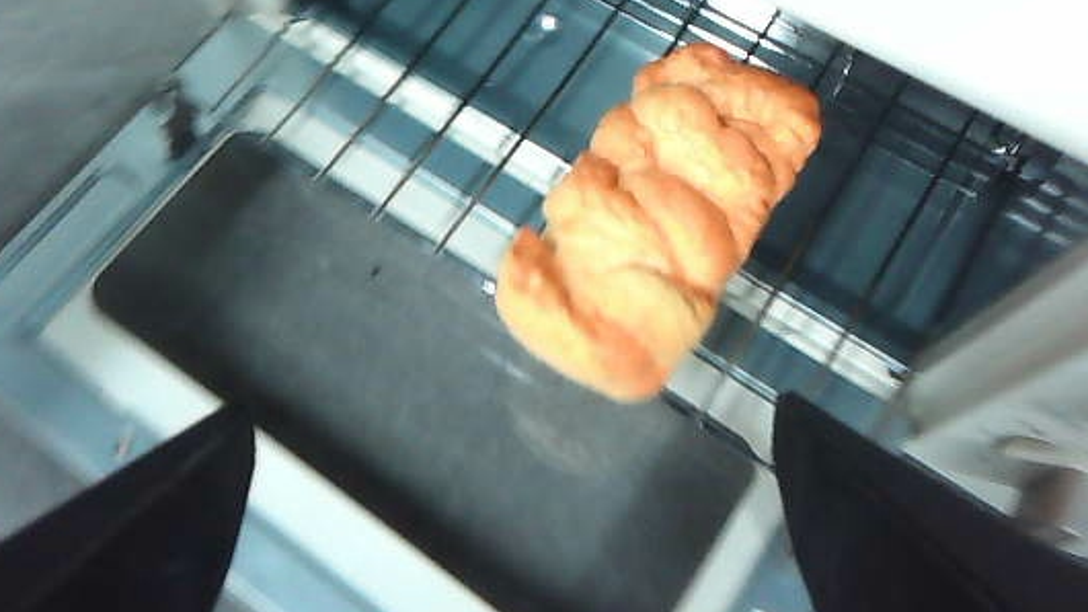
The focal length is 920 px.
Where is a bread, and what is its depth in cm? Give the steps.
Position in the image: (657, 212)
Endpoints: (559, 368), (742, 64)
Span in the image = √((742 - 559)² + (368 - 64)²) = 355 px
Actual span ≈ 9.6 cm
Distance = focal length × actual span / span in the image = 920 × 9.6 / 355 = 24.9 cm
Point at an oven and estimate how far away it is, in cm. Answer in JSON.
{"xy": [471, 526], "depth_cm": 32.5}
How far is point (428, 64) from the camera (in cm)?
36.3
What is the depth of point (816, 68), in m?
0.354
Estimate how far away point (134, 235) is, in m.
0.372
